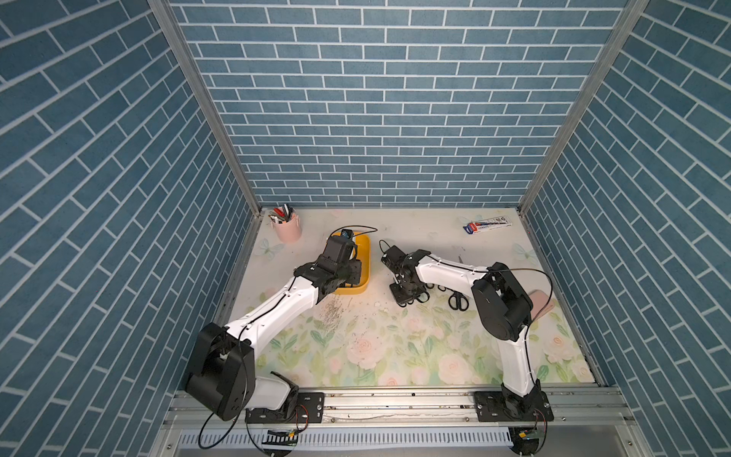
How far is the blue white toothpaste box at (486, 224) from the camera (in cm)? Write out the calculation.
True size: about 19.4 cm
Edges: (464, 229), (508, 220)
Size in pixels = sqrt((508 - 464)^2 + (229 - 220)^2) = 45 px
Focal length: about 280 px
Depth = focal length * true size / size in pixels = 280 * 19.4 / 45 = 120.7 cm
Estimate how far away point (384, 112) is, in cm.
93.5
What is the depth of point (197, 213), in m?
0.87
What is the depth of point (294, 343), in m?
0.87
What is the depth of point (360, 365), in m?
0.83
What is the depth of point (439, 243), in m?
1.12
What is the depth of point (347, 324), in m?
0.91
